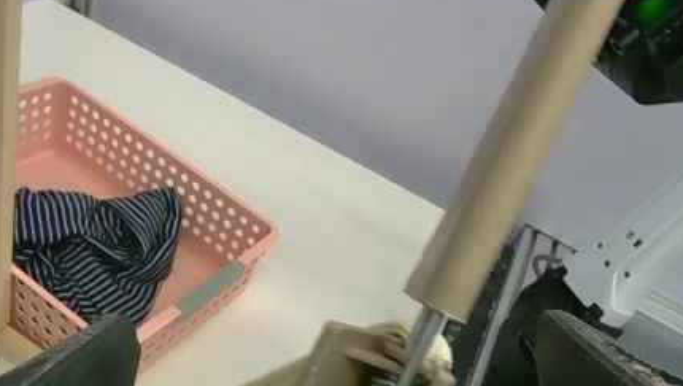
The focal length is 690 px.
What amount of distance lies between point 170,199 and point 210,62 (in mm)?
408

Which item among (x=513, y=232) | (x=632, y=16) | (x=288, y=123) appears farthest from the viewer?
(x=288, y=123)

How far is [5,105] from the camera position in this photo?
40.9 centimetres

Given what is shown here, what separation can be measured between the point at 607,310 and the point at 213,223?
365 millimetres

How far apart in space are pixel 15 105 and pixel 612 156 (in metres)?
0.686

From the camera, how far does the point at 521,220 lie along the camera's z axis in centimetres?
93.8

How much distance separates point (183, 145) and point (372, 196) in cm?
23.9

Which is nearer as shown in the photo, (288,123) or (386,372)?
(386,372)

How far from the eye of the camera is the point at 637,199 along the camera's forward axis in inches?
34.00

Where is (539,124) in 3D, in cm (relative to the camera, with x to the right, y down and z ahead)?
(3.8, -1.3, 13.1)

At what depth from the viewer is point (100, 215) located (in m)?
0.610

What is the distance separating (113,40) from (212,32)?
0.135 m

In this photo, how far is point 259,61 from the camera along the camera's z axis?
98.2cm

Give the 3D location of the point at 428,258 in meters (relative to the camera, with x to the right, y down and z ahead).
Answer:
(0.017, 0.013, 0.136)

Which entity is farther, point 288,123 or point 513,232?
point 288,123

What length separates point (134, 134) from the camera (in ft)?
2.222

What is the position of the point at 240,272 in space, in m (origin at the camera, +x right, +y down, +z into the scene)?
(-0.085, 0.068, 0.577)

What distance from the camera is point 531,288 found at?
60.3 centimetres

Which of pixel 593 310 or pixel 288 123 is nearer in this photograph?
pixel 593 310

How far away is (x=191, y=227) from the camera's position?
0.679 metres

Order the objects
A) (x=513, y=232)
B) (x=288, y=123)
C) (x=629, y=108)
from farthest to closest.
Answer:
(x=288, y=123) > (x=513, y=232) > (x=629, y=108)

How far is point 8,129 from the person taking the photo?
0.422 meters

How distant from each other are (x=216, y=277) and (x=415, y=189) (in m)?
0.472
